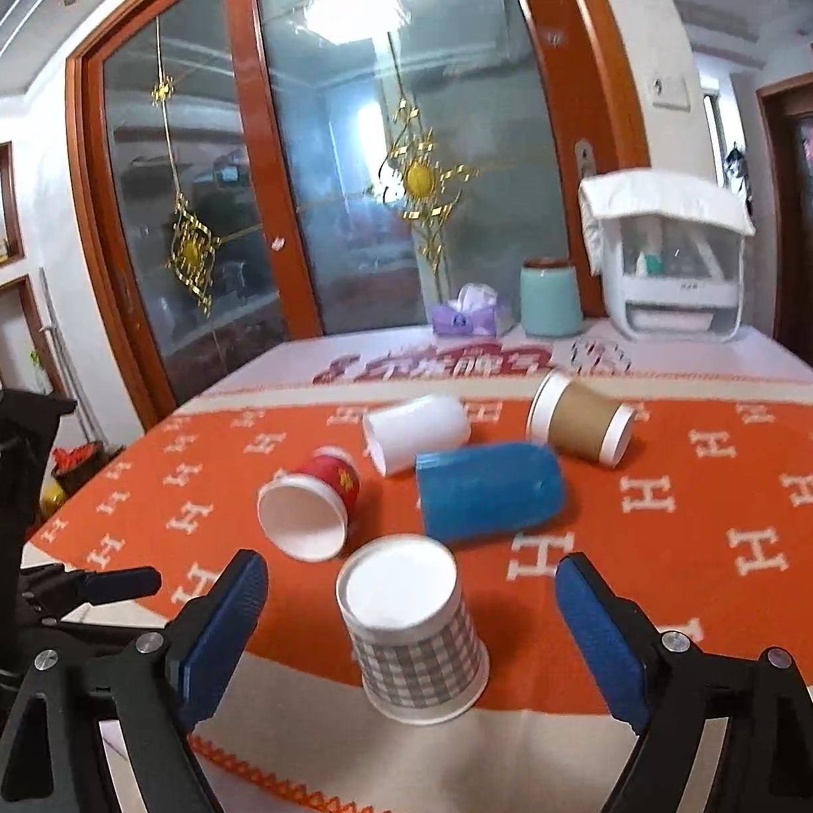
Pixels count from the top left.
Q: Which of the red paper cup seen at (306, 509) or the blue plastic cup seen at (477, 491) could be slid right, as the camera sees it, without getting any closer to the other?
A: The blue plastic cup.
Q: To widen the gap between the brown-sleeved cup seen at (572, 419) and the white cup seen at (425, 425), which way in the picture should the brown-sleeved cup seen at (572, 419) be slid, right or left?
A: Right.
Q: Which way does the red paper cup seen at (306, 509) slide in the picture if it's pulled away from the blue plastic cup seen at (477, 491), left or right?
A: Left.
